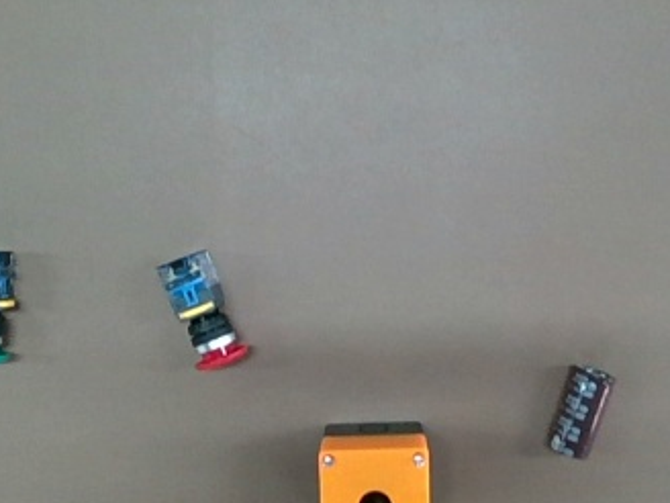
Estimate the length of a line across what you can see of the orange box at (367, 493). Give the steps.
Physical size ≈ 7.1 cm
Edge pixels: (321, 494), (430, 492)
Apparent size = √((430 - 321)² + (494 - 492)²) = 109 px
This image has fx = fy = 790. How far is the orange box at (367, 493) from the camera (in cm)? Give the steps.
Distance = focal length × physical size / apparent size = 790 × 7.1 / 109 = 51.5 cm
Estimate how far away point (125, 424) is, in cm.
57.5
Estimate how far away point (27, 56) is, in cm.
53.6
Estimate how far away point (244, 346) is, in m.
0.549
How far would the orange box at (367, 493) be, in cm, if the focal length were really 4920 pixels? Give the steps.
Distance = focal length × physical size / apparent size = 4920 × 7.1 / 109 = 320.5 cm
